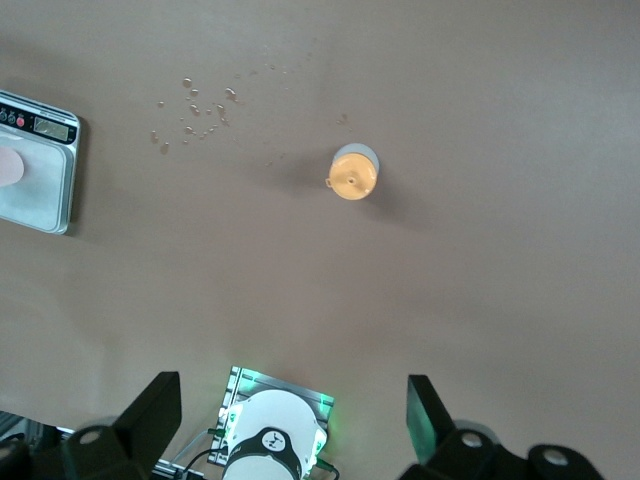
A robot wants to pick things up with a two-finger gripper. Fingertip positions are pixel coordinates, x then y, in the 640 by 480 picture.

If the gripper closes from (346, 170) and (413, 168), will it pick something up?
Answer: No

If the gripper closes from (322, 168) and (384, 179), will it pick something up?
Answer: Yes

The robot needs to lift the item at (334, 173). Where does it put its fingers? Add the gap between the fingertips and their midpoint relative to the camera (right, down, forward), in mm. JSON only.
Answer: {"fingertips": [[322, 168], [383, 181]], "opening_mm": 73, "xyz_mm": [36, -79, 459]}

